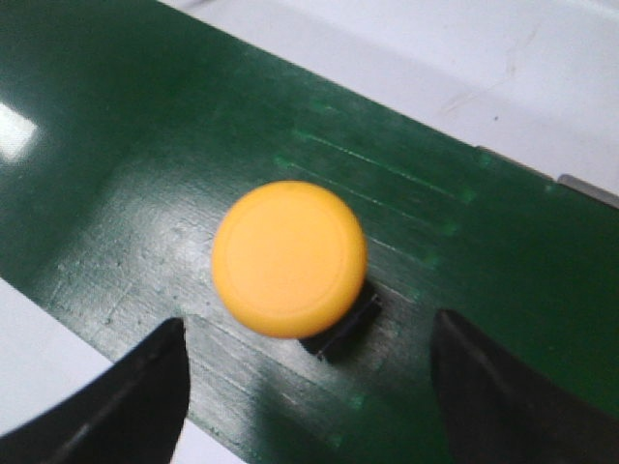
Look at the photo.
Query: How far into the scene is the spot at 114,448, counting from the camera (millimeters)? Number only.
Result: 74
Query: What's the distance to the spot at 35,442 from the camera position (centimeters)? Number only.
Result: 7
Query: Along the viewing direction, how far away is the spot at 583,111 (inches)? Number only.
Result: 10
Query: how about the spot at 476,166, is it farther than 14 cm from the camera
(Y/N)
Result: Y
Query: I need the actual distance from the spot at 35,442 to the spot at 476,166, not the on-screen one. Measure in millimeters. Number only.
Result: 170
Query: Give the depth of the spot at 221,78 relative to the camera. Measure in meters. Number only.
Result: 0.22
